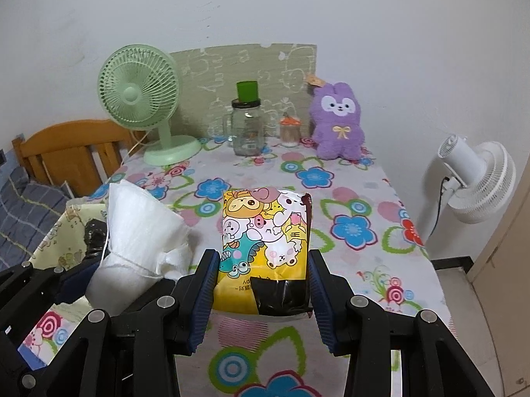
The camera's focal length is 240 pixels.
By true physical size, the smaller of the purple plush and the cartoon-printed pack is the cartoon-printed pack.
Given the location of the green fan at (139, 79), the move that brings the purple plush at (336, 109) there in camera terms is 449 millimeters left, 34 millimeters up and 130 millimeters back.
With the cartoon-printed pack as reference, camera depth of the purple plush: farther.
In the photo, the green fan appears, relative to the cartoon-printed pack, more to the left.
The answer for where the purple plush is vertically in the image relative to the cartoon-printed pack is up.
